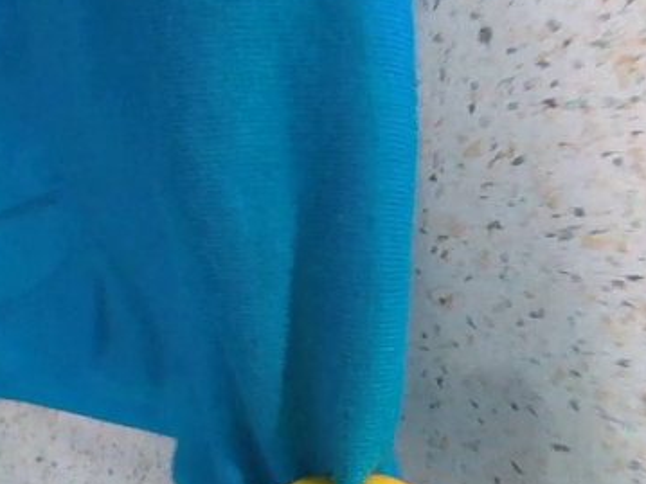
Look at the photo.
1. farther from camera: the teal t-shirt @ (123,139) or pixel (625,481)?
the teal t-shirt @ (123,139)
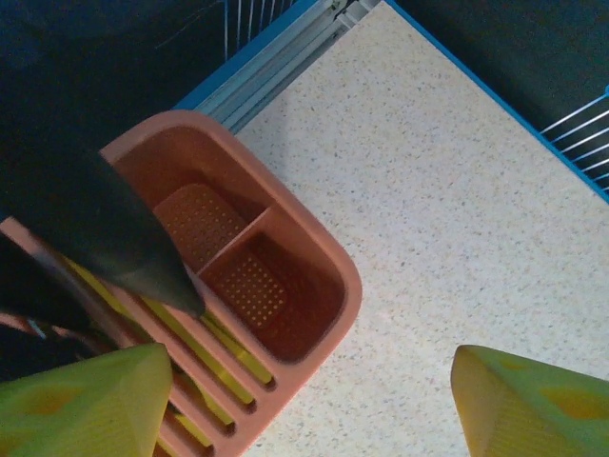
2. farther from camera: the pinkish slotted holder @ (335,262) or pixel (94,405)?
the pinkish slotted holder @ (335,262)
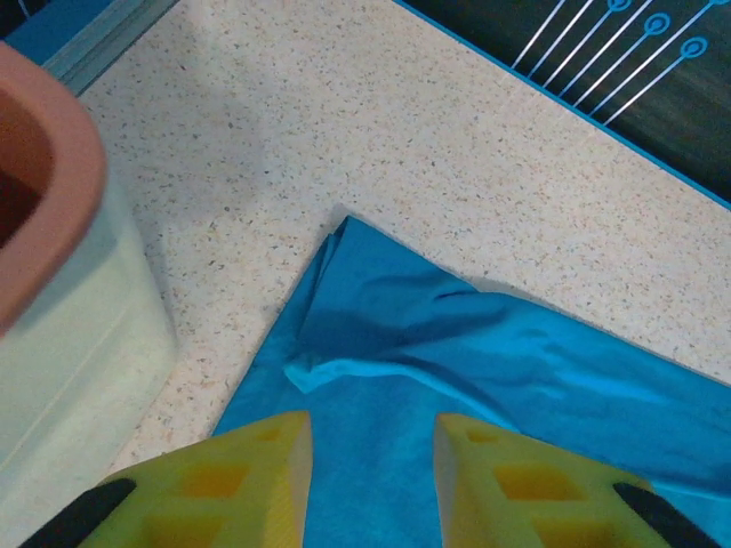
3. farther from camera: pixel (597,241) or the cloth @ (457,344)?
pixel (597,241)
